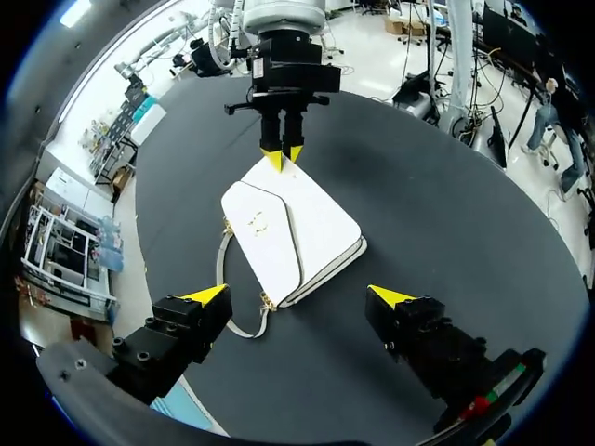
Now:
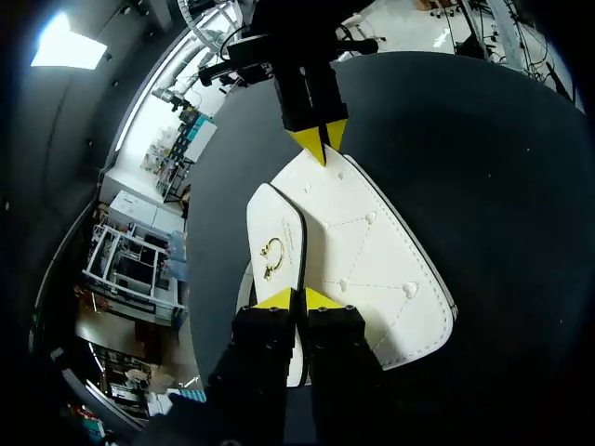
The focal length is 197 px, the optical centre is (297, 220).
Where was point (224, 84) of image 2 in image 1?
[176, 65]
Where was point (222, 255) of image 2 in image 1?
[185, 233]
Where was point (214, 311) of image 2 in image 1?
[180, 280]
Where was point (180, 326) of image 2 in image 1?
[114, 319]
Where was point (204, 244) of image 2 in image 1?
[163, 225]
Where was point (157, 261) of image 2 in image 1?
[88, 249]
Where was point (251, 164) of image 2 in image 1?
[211, 158]
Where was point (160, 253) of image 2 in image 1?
[90, 240]
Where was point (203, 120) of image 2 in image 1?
[151, 102]
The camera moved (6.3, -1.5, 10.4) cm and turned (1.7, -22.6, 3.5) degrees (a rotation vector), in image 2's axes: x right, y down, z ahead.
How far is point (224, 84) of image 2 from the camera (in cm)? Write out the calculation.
Match in image 1: (176, 65)
Lens distortion: too large to triangulate
Depth ≈ 394.5 cm
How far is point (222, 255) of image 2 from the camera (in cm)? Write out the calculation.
Match in image 1: (185, 233)
Lens distortion: too large to triangulate
Depth ≈ 35.0 cm
